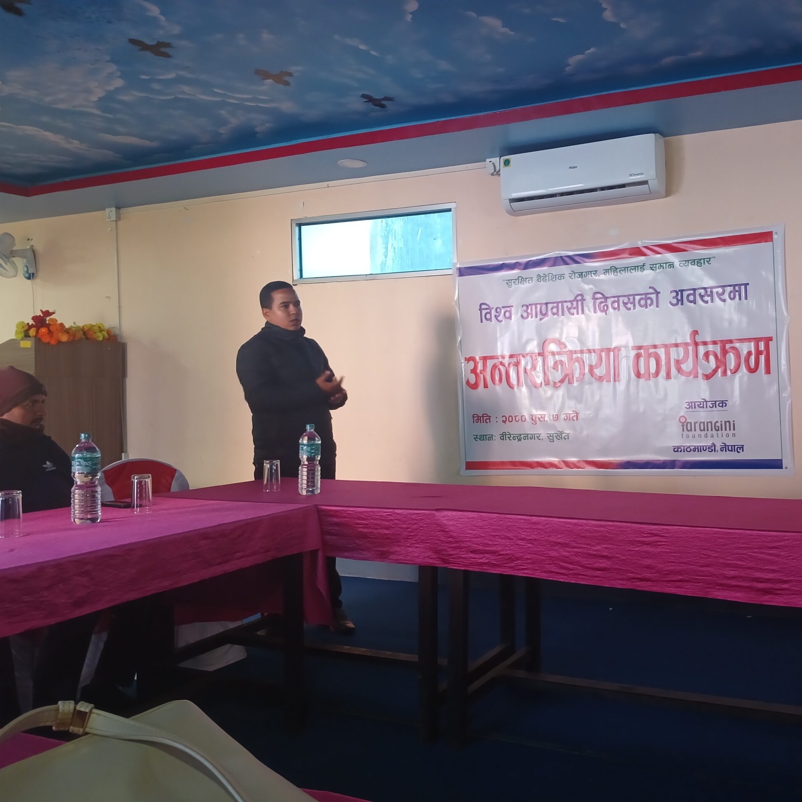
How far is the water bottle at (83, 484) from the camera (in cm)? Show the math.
Edge pixels: (86, 432), (85, 523)
Real size ≈ 27.4 cm
Apparent size = √((86 - 85)² + (523 - 432)²) = 91 px
Focal length ≈ 830 px
Distance = focal length × real size / apparent size = 830 × 27.4 / 91 = 249.9 cm
